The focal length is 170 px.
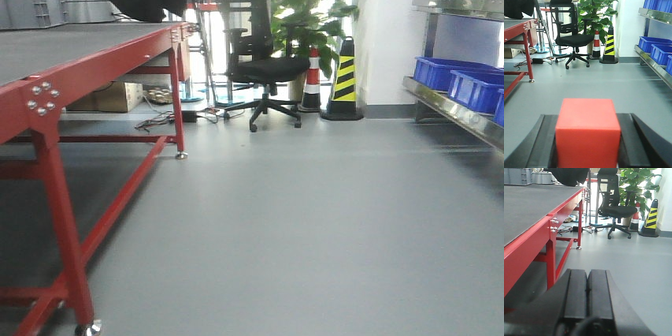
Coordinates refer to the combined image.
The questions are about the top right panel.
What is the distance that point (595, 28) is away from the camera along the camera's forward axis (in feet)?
10.36

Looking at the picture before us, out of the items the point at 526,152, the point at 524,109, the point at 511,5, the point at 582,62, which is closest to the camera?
the point at 526,152

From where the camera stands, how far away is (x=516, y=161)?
0.07 metres

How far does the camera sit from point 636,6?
8.870 ft

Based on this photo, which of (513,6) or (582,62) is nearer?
(513,6)

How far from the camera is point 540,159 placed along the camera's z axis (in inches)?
3.13

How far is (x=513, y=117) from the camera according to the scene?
1.74m

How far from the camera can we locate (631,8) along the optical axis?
273.0 centimetres

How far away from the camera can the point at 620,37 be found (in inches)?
118.67

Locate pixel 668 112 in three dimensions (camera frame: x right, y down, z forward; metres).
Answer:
(0.810, 0.282, 1.771)

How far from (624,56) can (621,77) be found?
0.69 m

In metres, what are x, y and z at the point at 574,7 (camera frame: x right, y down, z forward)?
(-0.248, -1.385, 3.072)

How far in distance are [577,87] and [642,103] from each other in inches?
33.35

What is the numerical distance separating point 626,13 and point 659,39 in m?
0.68

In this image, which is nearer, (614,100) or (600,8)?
(614,100)

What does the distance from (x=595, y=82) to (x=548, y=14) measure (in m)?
2.10

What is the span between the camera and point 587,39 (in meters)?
2.86

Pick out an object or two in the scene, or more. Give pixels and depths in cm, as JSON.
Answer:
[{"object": "magnetic block", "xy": [587, 135], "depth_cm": 8.7}]
